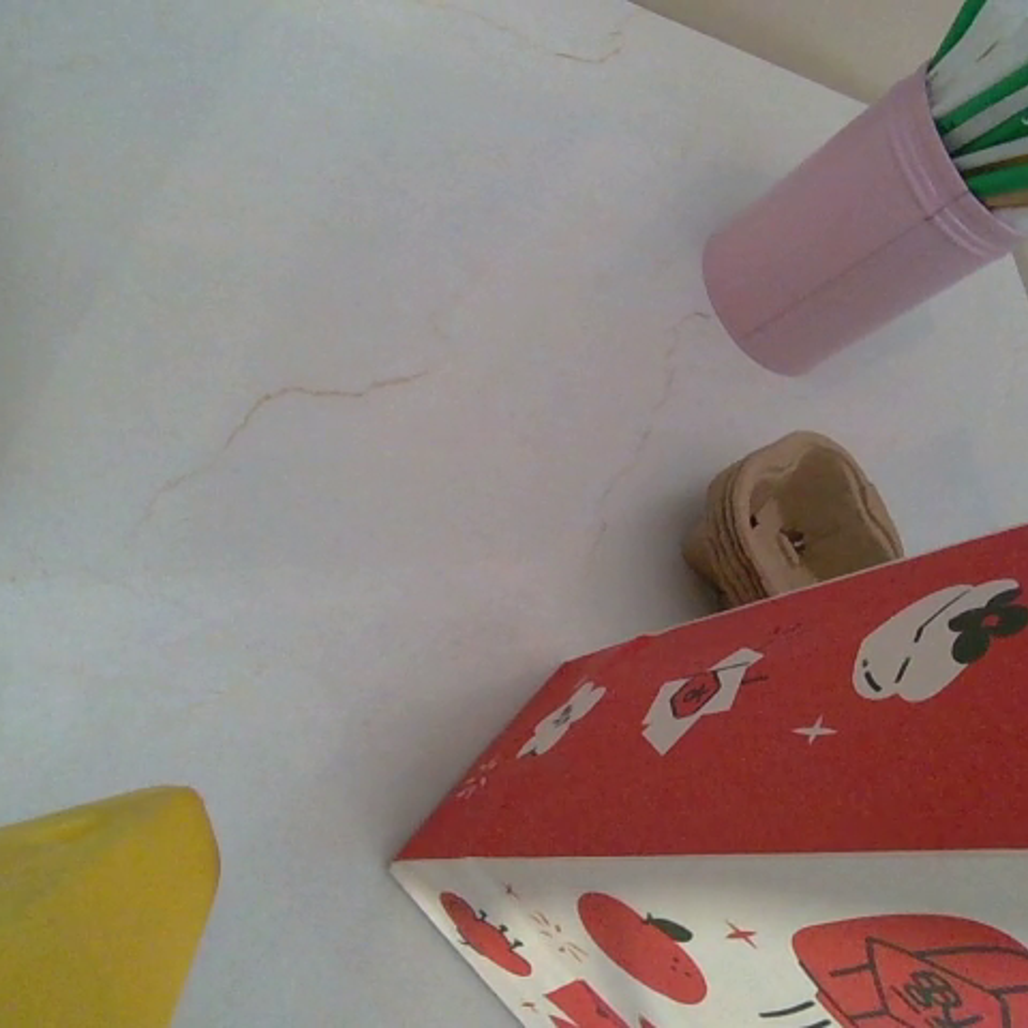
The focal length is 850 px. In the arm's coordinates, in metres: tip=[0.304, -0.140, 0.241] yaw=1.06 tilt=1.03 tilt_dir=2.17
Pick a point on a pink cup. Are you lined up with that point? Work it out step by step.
Pink cup: pixel (877, 225)
Spot straight below the gripper: (198, 871)
Offset right in the picture ≈ 0.232 m
Offset up in the picture ≈ 0.293 m
Picture right, in the arm's axes = (cos(yaw), sin(yaw)) = (cos(1.06), sin(1.06)) = (0.489, 0.872)
Picture up, in the arm's axes = (-sin(yaw), cos(yaw)) = (-0.872, 0.489)
Move = offset right · picture right + offset up · picture up = 0.232 · (0.489, 0.872) + 0.293 · (-0.872, 0.489) = (-0.142, 0.346) m
New position = tip + move = (0.304, -0.140) + (-0.142, 0.346) = (0.162, 0.206) m
Distance to move = √((-0.142)² + 0.346²) = 0.374 m
Lined up (within 0.02 m)? 0.374 ≥ 0.02, so no
